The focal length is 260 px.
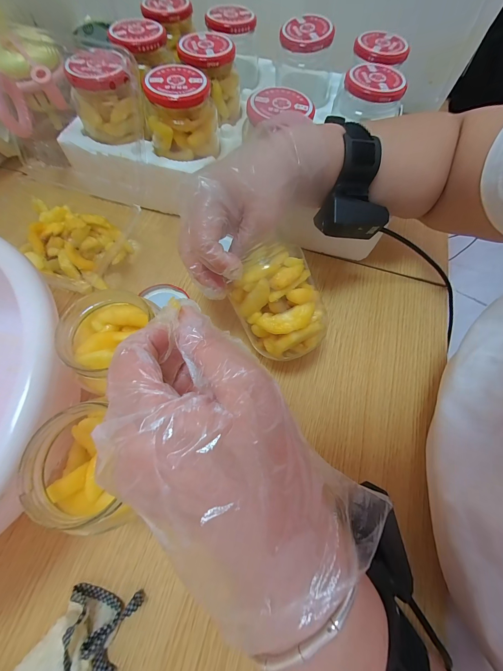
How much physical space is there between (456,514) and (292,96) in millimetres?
404

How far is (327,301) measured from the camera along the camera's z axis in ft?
1.103

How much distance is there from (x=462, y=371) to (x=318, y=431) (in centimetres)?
14.1

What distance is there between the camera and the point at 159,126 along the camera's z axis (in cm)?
29.9

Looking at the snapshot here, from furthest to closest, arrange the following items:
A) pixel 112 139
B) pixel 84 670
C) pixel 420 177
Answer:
pixel 112 139, pixel 420 177, pixel 84 670

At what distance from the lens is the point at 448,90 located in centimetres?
45.6

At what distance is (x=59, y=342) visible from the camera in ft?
0.606

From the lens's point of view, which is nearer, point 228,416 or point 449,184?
point 228,416

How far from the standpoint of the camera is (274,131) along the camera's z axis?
22.2cm

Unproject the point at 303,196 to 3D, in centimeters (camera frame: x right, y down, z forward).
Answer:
(5.0, -13.5, 25.5)

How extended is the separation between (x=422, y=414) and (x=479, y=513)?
125 mm

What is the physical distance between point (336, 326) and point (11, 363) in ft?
1.211

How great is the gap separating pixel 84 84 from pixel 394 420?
19.55 inches

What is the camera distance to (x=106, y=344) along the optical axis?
194 millimetres

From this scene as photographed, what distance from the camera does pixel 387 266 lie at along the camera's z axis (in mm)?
361

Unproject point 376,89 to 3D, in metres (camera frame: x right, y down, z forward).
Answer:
(0.142, -0.278, 0.297)

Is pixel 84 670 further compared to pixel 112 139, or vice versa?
pixel 112 139

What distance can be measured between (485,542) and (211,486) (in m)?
0.185

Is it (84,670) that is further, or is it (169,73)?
(169,73)

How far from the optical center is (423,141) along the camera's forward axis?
243 mm

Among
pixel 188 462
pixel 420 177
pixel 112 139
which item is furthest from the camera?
pixel 112 139

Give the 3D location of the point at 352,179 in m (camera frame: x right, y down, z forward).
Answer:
(0.096, -0.147, 0.248)

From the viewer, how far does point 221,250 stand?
0.207 m
